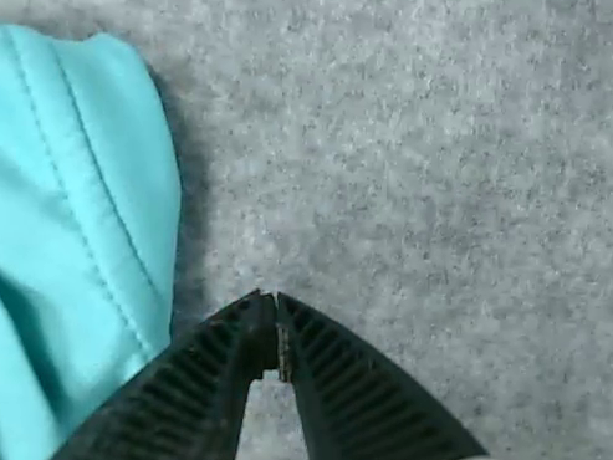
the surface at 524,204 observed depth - 14.8 centimetres
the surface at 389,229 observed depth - 14.3 centimetres
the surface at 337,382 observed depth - 10.1 centimetres
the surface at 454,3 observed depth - 14.0 centimetres
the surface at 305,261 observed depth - 14.0 centimetres
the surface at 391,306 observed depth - 14.5 centimetres
